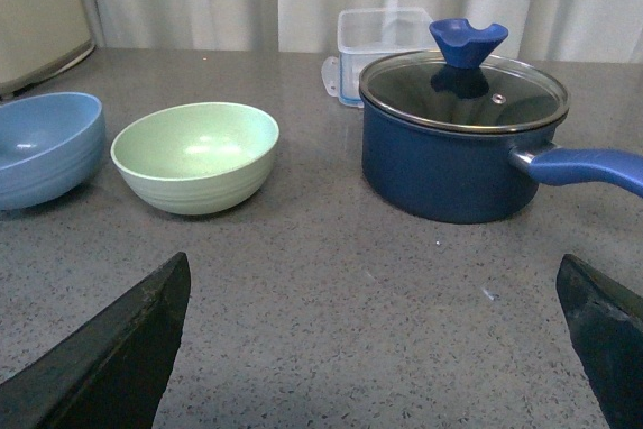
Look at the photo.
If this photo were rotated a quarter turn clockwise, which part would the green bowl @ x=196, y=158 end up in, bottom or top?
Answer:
top
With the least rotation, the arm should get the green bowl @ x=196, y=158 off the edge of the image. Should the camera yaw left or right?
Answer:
right
